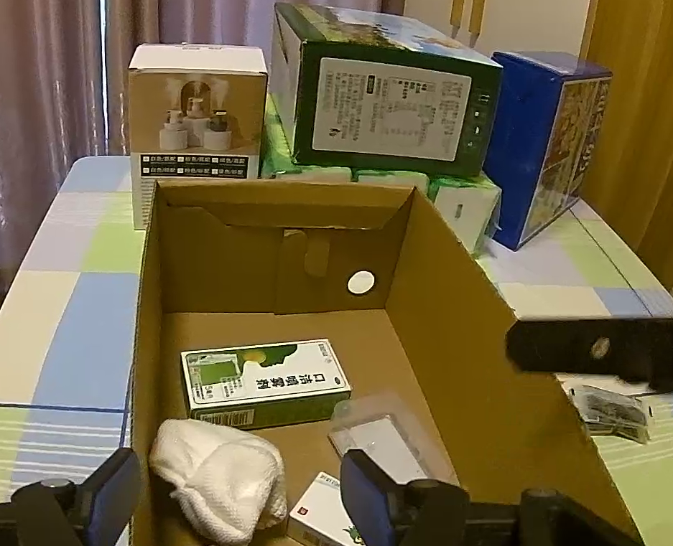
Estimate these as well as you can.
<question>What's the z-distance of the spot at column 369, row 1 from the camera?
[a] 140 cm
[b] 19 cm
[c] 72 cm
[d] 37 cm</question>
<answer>a</answer>
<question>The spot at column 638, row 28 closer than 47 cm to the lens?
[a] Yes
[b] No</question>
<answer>b</answer>
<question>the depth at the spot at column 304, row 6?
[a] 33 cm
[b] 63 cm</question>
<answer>b</answer>
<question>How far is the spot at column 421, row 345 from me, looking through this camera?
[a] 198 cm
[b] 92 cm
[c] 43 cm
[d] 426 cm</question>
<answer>c</answer>
